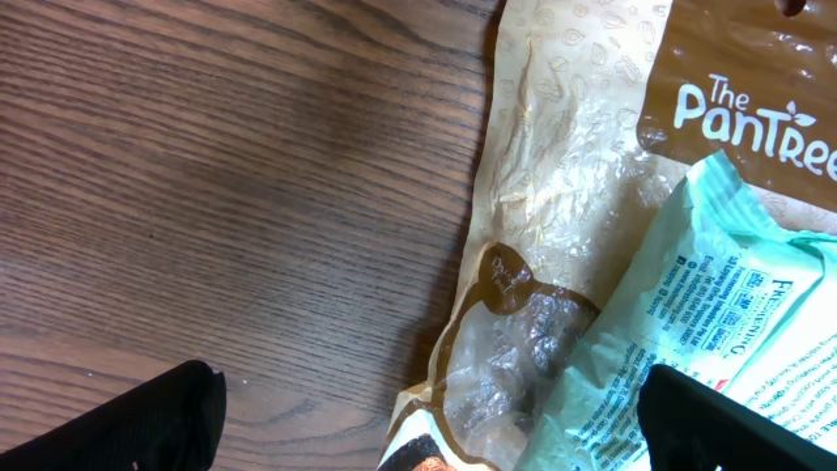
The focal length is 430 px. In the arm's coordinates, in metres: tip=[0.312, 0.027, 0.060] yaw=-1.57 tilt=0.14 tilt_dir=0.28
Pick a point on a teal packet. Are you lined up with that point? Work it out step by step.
Teal packet: at (727, 285)
Going straight down, the gripper lands at: (425, 266)
Gap right in the picture: about 0.068 m
Gap up in the picture: about 0.024 m (as if seen from straight overhead; perspective puts the point's pixel below the landing spot)
Picture right, in the arm's axes = (cos(yaw), sin(yaw)) = (cos(-1.57), sin(-1.57)) = (0.001, -1.000)
Picture up, in the arm's axes = (-sin(yaw), cos(yaw)) = (1.000, 0.001)
Move = gap right * picture right + gap up * picture up = 0.068 * (0.001, -1.000) + 0.024 * (1.000, 0.001) = (0.024, -0.068) m
Goal = tip + move = (0.312, 0.027) + (0.024, -0.068) = (0.336, -0.041) m
Length of the move = sqrt(0.024^2 + (-0.068)^2) = 0.072 m
Lined up (within 0.02 m)? 0.072 >= 0.02, so no
